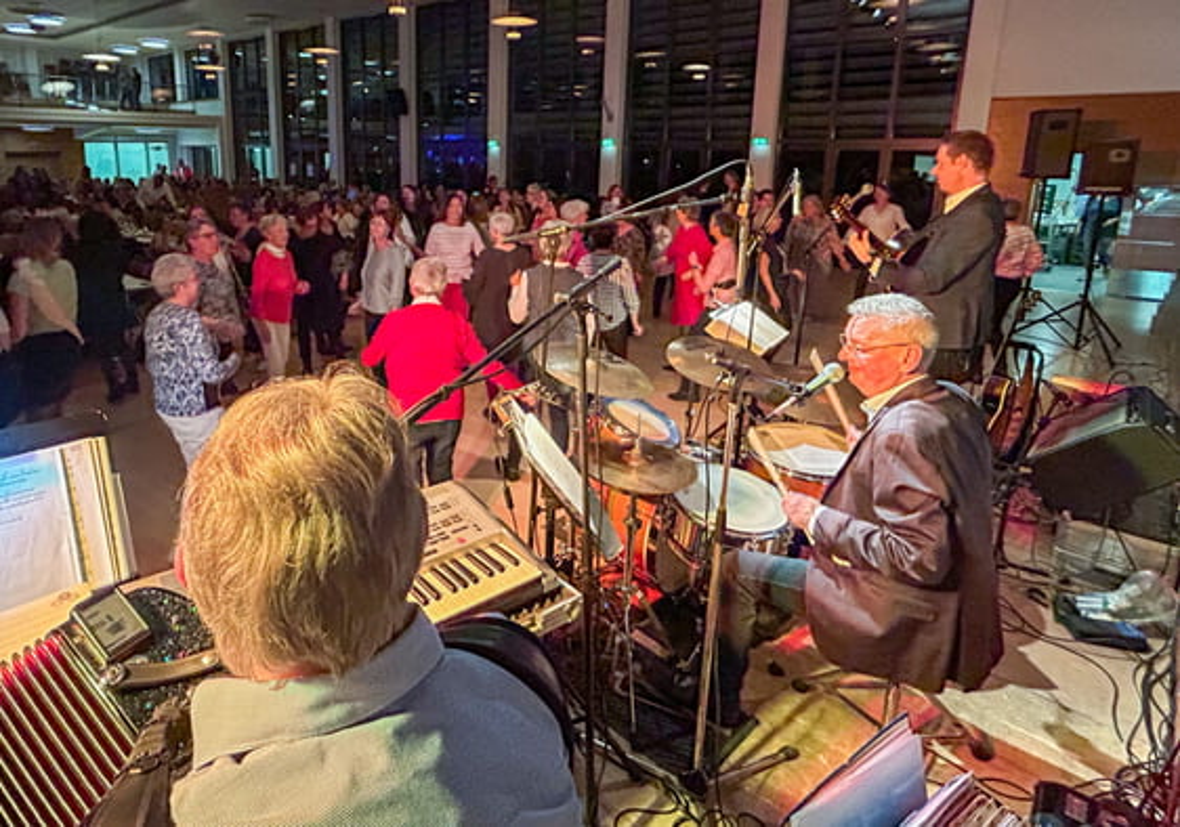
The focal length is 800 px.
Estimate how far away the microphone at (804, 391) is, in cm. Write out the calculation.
Opposite edges: (775, 414), (841, 363)
Physical size parallel to the image plane: about 19.9 cm
Size in the image = sqrt((841 - 775)^2 + (414 - 363)^2) = 83 px
Distance from the camera = focal length * physical size / size in the image = 800 * 19.9 / 83 = 191.8 cm
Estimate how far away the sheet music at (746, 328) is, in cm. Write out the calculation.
Opposite edges: (711, 312), (784, 341)
Physical size parallel to the image plane: about 34.2 cm
Size in the image = sqrt((784 - 711)^2 + (341 - 312)^2) = 79 px
Distance from the camera = focal length * physical size / size in the image = 800 * 34.2 / 79 = 346.3 cm
